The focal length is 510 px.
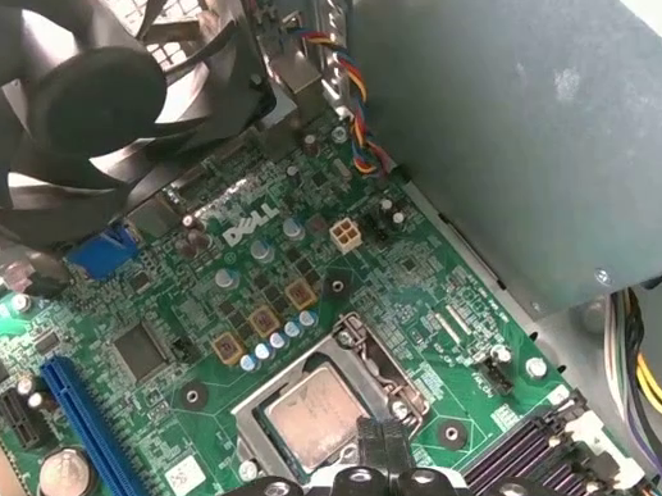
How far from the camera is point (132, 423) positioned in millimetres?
209

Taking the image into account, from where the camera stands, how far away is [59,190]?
0.165m

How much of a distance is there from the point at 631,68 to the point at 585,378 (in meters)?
0.157

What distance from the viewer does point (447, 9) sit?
12.7 cm

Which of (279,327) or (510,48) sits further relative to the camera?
(279,327)

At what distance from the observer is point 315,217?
21.8 cm

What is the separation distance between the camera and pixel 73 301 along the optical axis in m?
0.223

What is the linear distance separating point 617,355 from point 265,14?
17.3 centimetres

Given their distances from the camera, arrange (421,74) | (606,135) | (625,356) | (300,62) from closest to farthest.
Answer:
1. (606,135)
2. (421,74)
3. (625,356)
4. (300,62)

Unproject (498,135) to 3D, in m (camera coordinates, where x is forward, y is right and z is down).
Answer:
(0.144, 0.048, -0.033)

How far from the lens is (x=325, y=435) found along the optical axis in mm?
197

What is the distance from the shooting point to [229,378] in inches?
8.29

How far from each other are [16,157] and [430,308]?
156 mm

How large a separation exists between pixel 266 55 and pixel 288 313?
0.342ft

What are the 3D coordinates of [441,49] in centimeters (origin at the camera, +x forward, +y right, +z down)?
(14.2, 3.1, -5.6)

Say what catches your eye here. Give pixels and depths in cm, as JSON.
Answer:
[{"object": "socket", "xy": [324, 376], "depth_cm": 20.2}, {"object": "cpu", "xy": [313, 414], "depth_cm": 19.9}]

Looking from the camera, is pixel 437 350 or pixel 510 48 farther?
pixel 437 350

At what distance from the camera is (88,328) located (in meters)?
0.220
